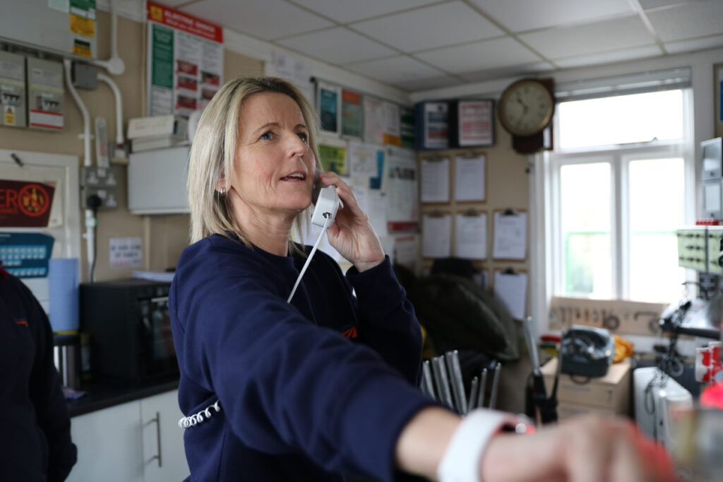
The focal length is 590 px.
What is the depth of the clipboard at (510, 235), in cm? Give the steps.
Edges: (509, 209), (509, 260)
True size ≈ 37.3 cm
Size in the image = 260 - 209 = 51 px
Depth = focal length · true size / size in the image = 590 · 37.3 / 51 = 431.5 cm
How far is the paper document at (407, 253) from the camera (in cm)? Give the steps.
Edges: (407, 234), (407, 266)
True size ≈ 25.2 cm
Size in the image = 266 - 234 = 32 px
Depth = focal length · true size / size in the image = 590 · 25.2 / 32 = 464.6 cm
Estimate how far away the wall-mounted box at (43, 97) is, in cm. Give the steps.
Edges: (45, 59), (45, 129)
True size ≈ 27.9 cm
Size in the image = 129 - 59 = 70 px
Depth = focal length · true size / size in the image = 590 · 27.9 / 70 = 235.2 cm
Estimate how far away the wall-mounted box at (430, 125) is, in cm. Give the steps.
Edges: (432, 100), (432, 150)
True size ≈ 38.5 cm
Size in the image = 150 - 100 = 50 px
Depth = focal length · true size / size in the image = 590 · 38.5 / 50 = 454.3 cm
